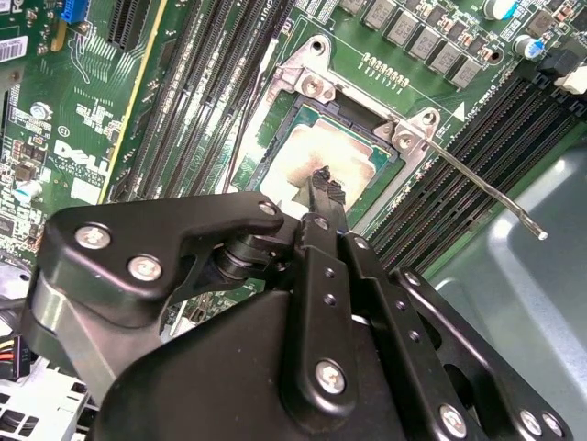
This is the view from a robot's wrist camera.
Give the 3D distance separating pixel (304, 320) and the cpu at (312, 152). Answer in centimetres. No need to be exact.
Close to 10 cm.

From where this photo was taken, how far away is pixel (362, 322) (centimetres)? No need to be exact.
It's about 9 cm away.

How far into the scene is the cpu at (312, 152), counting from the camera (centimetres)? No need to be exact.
Close to 16 cm.

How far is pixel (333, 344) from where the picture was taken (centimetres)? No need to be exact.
Maybe 7 cm.

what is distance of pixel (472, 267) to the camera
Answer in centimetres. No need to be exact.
It's roughly 18 cm from the lens.

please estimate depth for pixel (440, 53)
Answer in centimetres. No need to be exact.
14 cm.

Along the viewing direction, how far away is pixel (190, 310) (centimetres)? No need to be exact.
Close to 22 cm.

